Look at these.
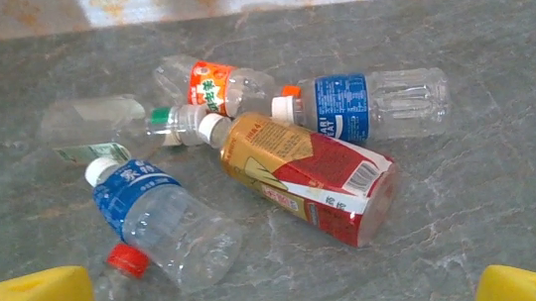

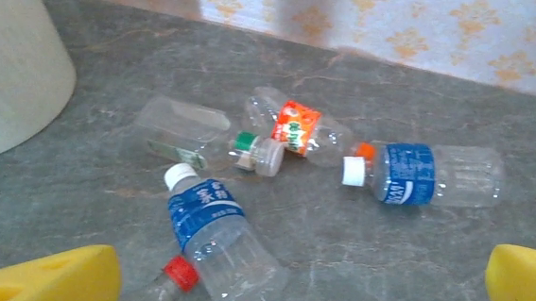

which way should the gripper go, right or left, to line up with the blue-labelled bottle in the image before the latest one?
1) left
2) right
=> 1
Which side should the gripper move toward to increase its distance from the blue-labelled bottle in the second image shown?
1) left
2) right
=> 1
